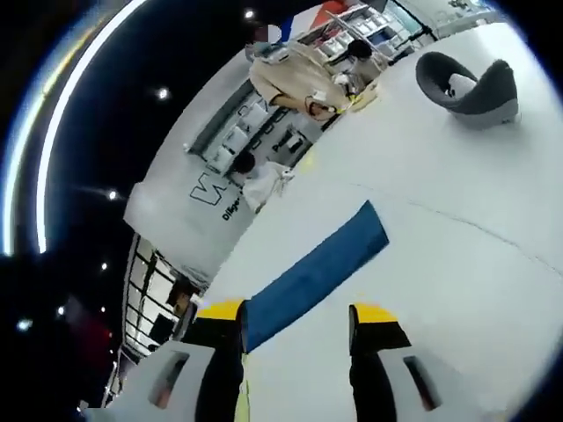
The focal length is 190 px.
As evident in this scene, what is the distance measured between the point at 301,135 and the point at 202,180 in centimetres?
161.4

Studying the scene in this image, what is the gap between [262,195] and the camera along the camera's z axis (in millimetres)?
1723

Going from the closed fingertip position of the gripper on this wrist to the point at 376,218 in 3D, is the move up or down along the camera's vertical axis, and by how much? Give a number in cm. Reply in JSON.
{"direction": "up", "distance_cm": 5.8}

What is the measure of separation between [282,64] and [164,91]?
69.20 inches

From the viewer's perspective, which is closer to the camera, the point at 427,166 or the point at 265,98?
the point at 427,166

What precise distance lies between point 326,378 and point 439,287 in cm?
12.8

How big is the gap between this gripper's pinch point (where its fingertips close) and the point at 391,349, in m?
0.079

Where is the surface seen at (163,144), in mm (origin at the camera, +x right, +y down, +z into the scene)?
(-2062, -1210, 2253)

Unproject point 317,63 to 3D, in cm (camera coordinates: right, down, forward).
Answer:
(16.3, -105.2, 91.0)

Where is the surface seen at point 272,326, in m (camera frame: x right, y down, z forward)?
(-0.032, 0.164, 0.254)

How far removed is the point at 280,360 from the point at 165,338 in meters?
3.408

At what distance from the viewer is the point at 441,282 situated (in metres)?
0.103

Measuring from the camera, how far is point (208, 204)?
8.849 ft

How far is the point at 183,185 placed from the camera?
8.270 feet

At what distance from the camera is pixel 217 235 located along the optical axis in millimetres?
2808

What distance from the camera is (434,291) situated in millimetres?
104

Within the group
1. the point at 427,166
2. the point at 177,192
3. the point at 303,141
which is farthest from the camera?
the point at 177,192

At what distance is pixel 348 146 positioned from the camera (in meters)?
0.485

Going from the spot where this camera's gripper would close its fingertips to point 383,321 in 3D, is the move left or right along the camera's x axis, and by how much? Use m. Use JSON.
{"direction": "right", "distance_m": 0.034}

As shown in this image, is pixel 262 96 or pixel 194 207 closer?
pixel 262 96

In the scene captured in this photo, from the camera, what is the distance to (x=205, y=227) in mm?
2734

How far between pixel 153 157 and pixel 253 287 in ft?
10.048

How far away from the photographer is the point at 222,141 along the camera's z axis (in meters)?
2.019

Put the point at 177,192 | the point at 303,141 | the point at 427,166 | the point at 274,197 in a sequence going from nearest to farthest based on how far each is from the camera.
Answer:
the point at 427,166 < the point at 274,197 < the point at 303,141 < the point at 177,192

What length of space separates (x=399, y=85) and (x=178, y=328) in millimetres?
3385

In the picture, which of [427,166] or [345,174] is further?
[345,174]

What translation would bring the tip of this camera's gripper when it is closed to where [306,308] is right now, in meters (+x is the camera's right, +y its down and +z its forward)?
(0.007, 0.059, 0.096)
